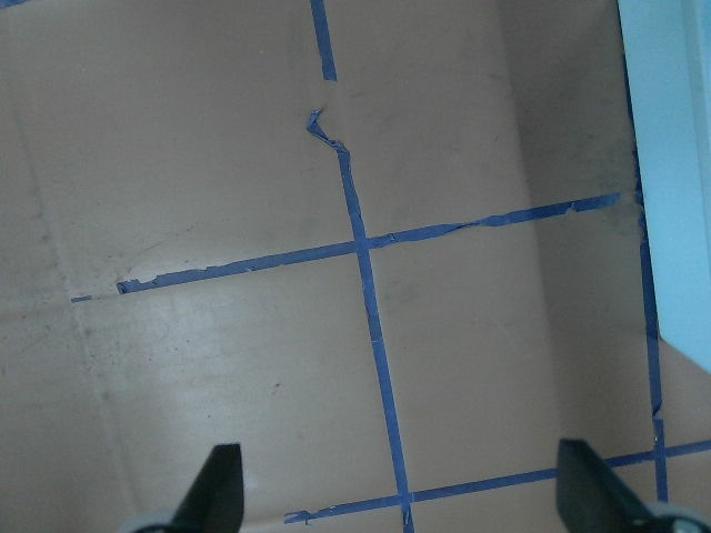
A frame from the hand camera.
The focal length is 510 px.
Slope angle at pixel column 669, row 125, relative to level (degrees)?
85 degrees
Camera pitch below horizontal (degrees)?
80 degrees
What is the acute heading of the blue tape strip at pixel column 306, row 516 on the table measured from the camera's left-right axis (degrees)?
10 degrees
